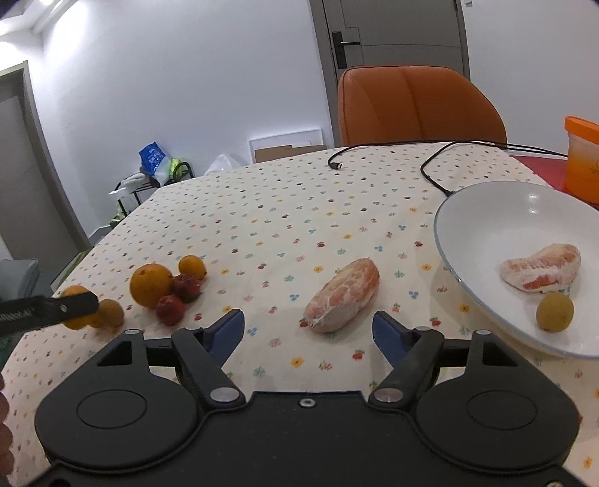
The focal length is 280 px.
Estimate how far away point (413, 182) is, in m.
0.331
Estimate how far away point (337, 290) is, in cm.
18.0
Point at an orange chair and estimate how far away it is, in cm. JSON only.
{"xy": [416, 105], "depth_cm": 58.0}
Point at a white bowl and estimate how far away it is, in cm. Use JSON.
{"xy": [486, 209], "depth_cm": 21.8}
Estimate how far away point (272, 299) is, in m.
0.210
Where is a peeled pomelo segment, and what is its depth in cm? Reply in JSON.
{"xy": [343, 295], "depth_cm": 17.3}
